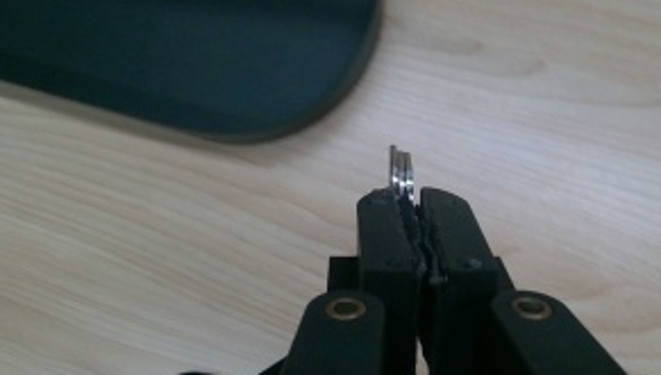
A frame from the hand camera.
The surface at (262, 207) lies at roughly 26.0 centimeters from the camera.
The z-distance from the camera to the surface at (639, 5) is 23.9 centimeters.
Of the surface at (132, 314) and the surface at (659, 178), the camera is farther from the surface at (132, 314).
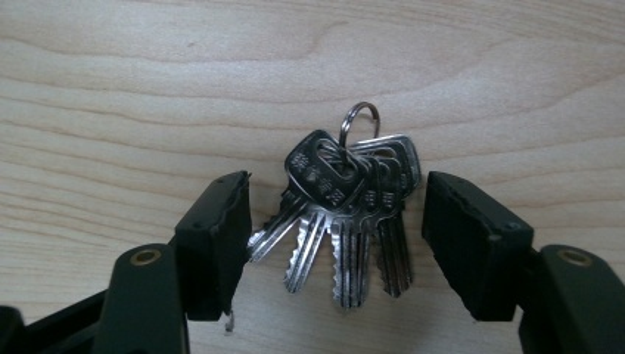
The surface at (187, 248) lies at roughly 6.6 centimeters from the camera.
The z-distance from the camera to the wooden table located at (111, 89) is 11.0 centimeters.
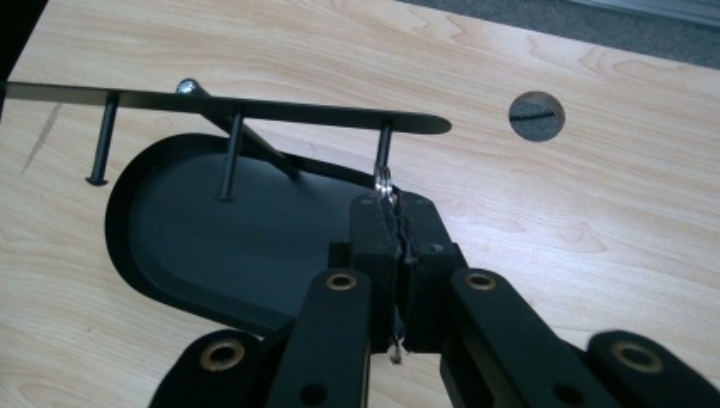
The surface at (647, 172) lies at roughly 31.4 centimeters from the camera.
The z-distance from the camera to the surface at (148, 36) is 40.0 centimeters.
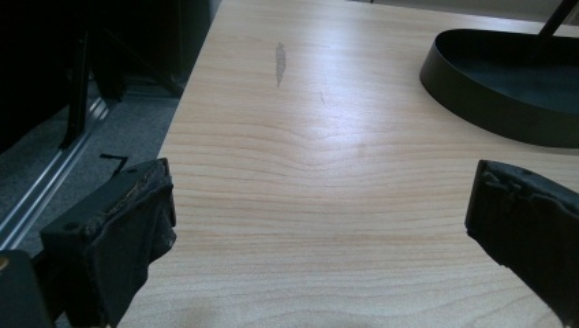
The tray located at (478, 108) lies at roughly 22.5 centimeters from the camera.
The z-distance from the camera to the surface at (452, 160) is 19.8 centimeters.
